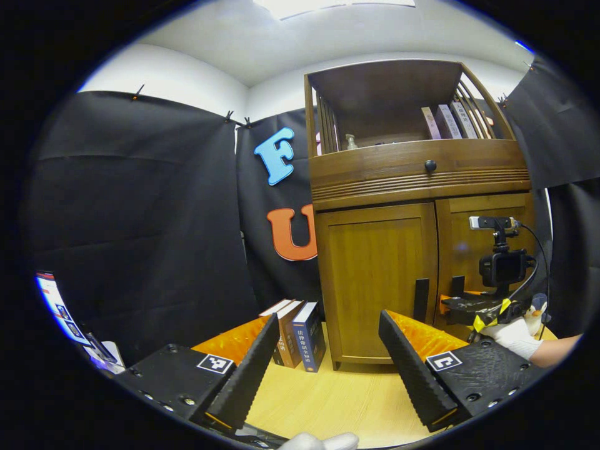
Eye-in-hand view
The round knob at (429,165) closer than 70 centimetres to the lens?
Options: No | Yes
=> Yes
Point (480,279) closer than 10 centimetres to the lens?
Options: No | Yes
=> No
Point (259,230) closer than 200 centimetres to the lens?
Options: Yes | No
=> Yes
Point (328,295) closer than 20 centimetres to the lens?
Options: Yes | No
=> No
Point (262,156) closer than 170 centimetres to the lens?
Options: No | Yes
=> Yes
Point (414,222) closer than 20 centimetres to the lens?
Options: Yes | No
=> No
Depth of point (351,127) from the viewer?
Options: 124 centimetres | 75 centimetres
=> 75 centimetres
